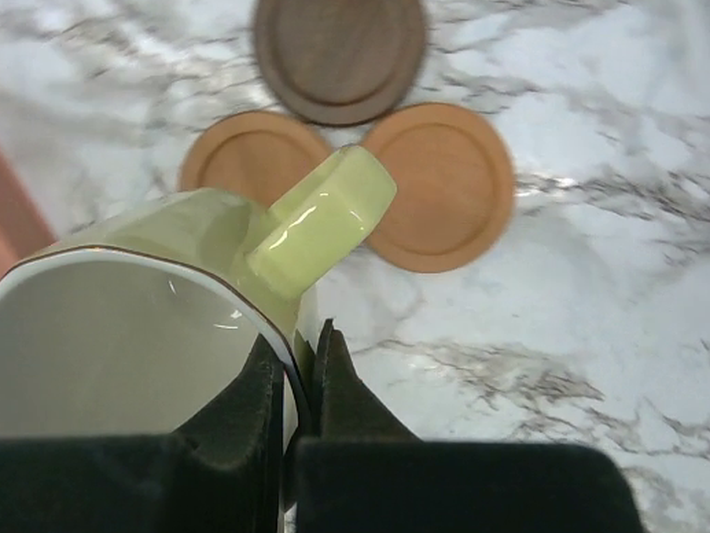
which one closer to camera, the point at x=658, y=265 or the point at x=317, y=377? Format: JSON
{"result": "point at x=317, y=377"}
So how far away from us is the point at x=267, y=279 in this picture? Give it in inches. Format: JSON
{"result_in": 4.8}
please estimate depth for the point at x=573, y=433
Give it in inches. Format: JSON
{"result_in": 13.0}
